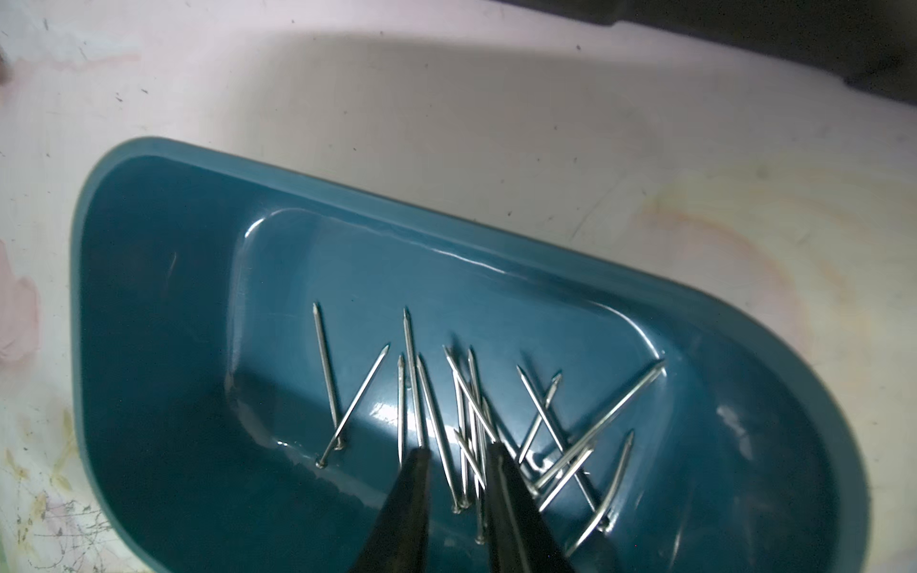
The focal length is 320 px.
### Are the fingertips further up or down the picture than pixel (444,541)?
up

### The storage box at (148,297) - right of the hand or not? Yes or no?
no

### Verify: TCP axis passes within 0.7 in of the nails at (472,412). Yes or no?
no

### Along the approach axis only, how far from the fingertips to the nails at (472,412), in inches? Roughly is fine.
2 in

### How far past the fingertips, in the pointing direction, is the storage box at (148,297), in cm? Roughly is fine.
6 cm

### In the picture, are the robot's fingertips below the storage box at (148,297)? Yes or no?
yes

